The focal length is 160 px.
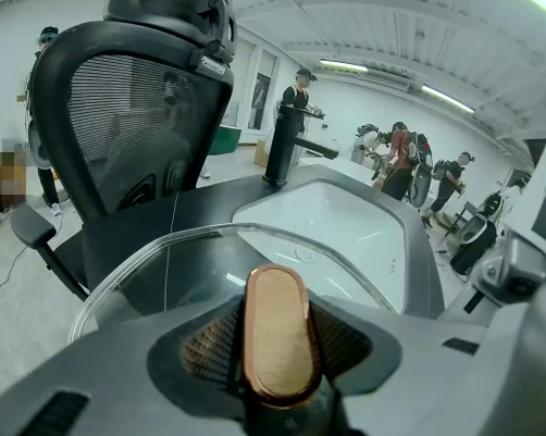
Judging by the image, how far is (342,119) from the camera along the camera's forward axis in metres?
3.820

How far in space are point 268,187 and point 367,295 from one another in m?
0.293

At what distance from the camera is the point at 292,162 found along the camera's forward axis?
395 mm

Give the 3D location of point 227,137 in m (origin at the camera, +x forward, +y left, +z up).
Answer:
(3.012, 0.903, 1.608)

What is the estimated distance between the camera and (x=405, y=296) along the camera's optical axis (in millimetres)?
183

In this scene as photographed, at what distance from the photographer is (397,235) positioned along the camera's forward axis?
340mm

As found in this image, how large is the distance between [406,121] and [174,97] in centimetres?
491.9

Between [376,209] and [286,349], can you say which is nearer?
[286,349]

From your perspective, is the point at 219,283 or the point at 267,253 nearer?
the point at 219,283

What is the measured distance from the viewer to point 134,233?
177mm

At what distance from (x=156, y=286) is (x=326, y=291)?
0.180 metres

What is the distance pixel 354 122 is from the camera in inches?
145.06

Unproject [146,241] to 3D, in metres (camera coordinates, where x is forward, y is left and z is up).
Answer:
(0.173, 0.157, -0.030)

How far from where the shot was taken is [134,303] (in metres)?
0.114

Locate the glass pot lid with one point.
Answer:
(173, 266)

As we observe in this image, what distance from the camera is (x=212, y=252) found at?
0.186 m

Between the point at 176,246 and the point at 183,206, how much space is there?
0.095 m
